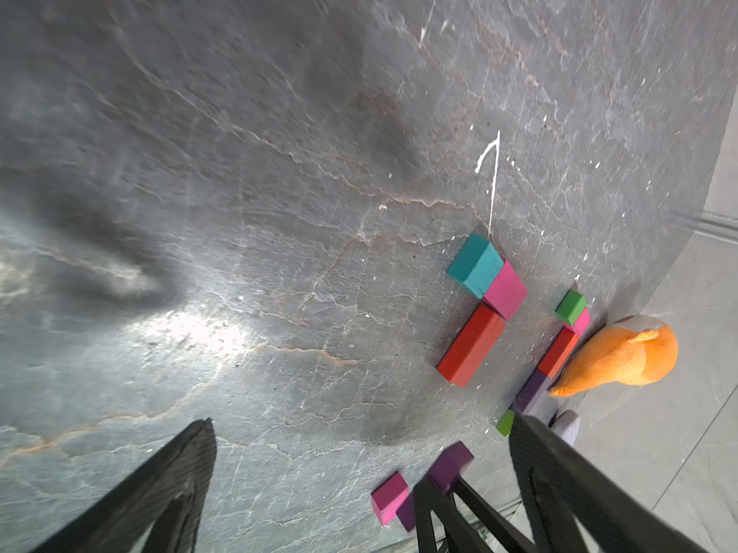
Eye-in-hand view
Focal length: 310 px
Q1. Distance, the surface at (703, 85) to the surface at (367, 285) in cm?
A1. Roughly 45.0 cm in a straight line.

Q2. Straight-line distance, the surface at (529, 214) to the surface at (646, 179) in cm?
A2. ~24.0 cm

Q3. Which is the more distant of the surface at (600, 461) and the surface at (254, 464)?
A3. That's the surface at (600, 461).

